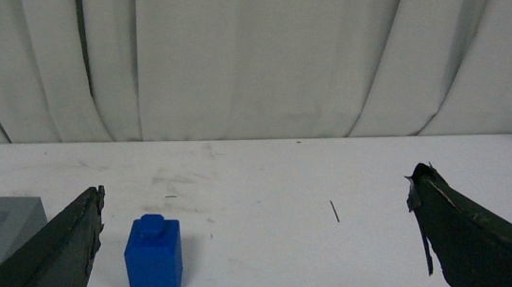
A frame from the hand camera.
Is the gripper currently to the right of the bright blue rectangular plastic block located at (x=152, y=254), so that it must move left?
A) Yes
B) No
A)
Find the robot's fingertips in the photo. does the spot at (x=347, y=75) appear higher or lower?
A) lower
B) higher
B)
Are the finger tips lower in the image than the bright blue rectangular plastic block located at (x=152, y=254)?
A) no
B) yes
A)
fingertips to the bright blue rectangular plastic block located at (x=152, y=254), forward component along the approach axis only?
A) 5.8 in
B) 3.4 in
A)
